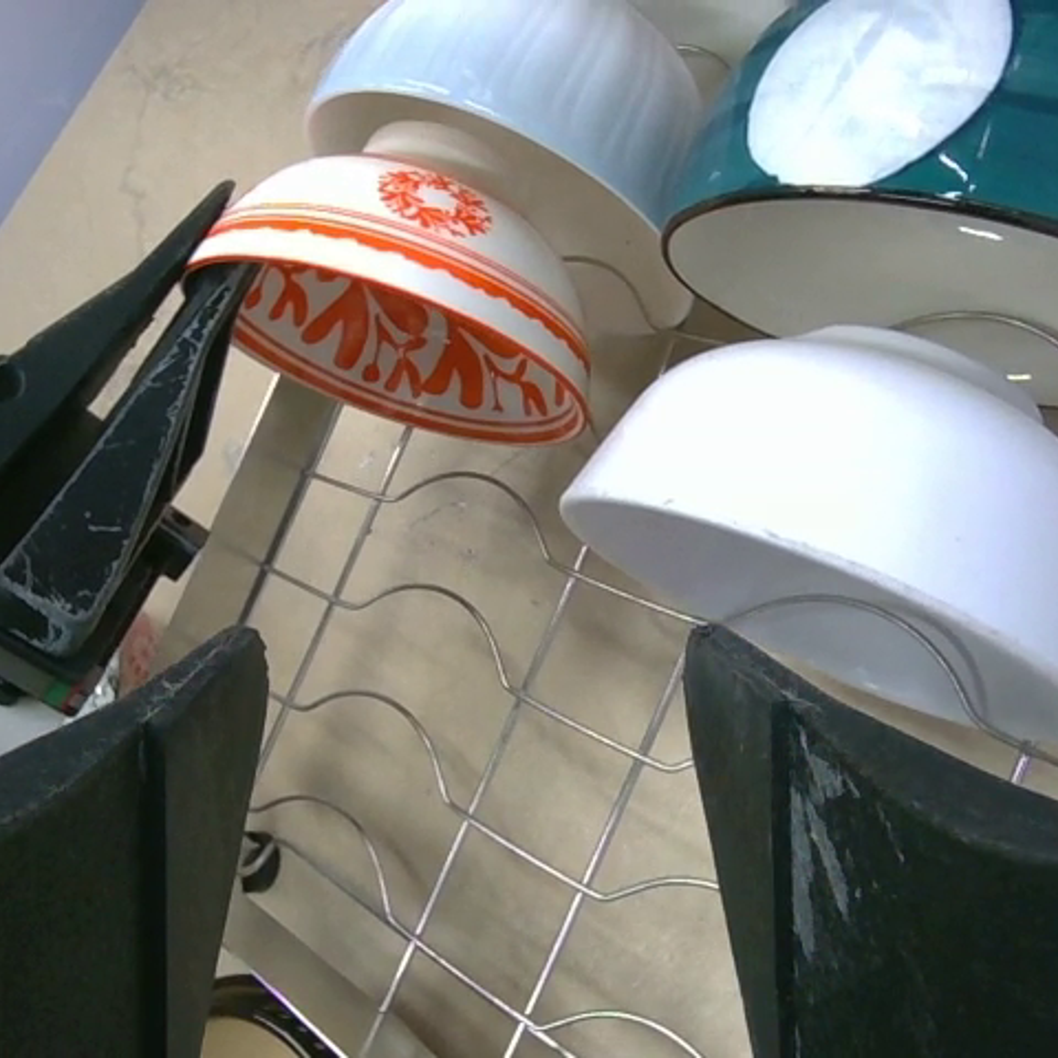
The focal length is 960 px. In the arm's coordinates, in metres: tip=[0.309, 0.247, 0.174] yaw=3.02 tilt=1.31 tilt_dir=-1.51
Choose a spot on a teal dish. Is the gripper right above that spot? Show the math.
Teal dish: pixel (995, 175)
Spot straight below the gripper: (792, 760)
Gap right in the picture ~ 0.083 m
Gap up in the picture ~ 0.071 m
Picture right, in the arm's axes = (cos(yaw), sin(yaw)) = (cos(3.02), sin(3.02)) = (-0.993, 0.121)
Picture up, in the arm's axes = (-sin(yaw), cos(yaw)) = (-0.121, -0.993)
Move = gap right * picture right + gap up * picture up = 0.083 * (-0.993, 0.121) + 0.071 * (-0.121, -0.993) = (-0.091, -0.060) m
New position = tip + move = (0.309, 0.247) + (-0.091, -0.060) = (0.218, 0.187) m
Length of the move = sqrt((-0.091)**2 + (-0.060)**2) = 0.109 m
Lined up (within 0.02 m)? 0.109 >= 0.02, so no
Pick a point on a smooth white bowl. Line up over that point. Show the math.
Smooth white bowl: pixel (827, 463)
Spot straight below the gripper: (792, 760)
Gap right in the picture ~ 0.049 m
Gap up in the picture ~ 0.031 m
Picture right, in the arm's axes = (cos(yaw), sin(yaw)) = (cos(3.02), sin(3.02)) = (-0.993, 0.121)
Picture up, in the arm's axes = (-sin(yaw), cos(yaw)) = (-0.121, -0.993)
Move = gap right * picture right + gap up * picture up = 0.049 * (-0.993, 0.121) + 0.031 * (-0.121, -0.993) = (-0.052, -0.025) m
New position = tip + move = (0.309, 0.247) + (-0.052, -0.025) = (0.257, 0.222) m
Length of the move = sqrt((-0.052)**2 + (-0.025)**2) = 0.058 m
Lined up to begin with (within 0.02 m)? 0.058 >= 0.02, so no
